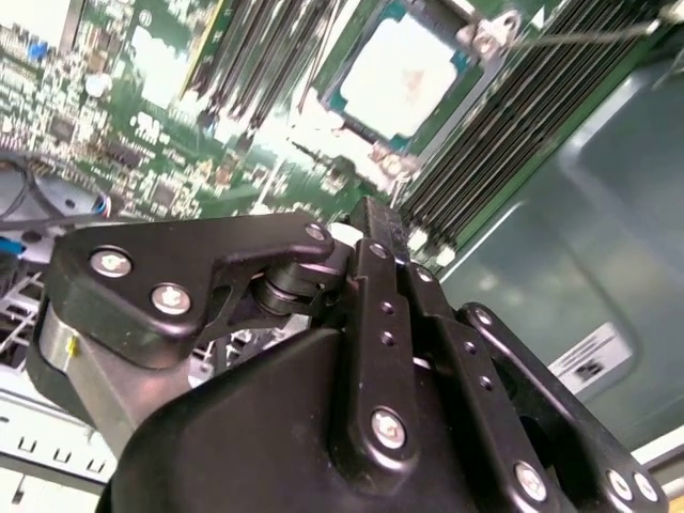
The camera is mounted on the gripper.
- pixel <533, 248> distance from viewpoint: 20.6cm
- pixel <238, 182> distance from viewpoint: 23.6cm
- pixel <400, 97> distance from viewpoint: 20.1cm
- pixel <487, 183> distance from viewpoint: 23.4cm
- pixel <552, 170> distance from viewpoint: 22.1cm
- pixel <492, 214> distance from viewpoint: 24.4cm
